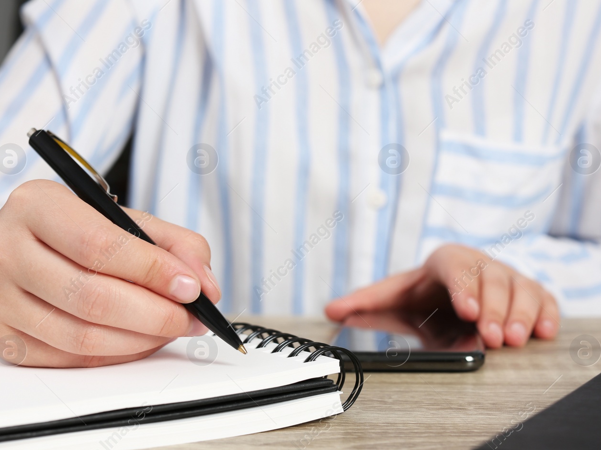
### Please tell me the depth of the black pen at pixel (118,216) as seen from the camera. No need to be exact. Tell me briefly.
Roughly 35 cm.

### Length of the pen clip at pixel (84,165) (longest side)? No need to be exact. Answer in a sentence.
It comes to about 5 cm.

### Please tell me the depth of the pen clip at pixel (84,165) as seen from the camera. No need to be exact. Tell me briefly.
About 37 cm from the camera.

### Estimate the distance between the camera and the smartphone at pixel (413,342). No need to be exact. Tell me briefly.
Approximately 46 cm.

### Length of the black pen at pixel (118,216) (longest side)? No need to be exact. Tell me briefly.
13 cm.

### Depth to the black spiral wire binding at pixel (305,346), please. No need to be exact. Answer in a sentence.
I'd say 35 cm.

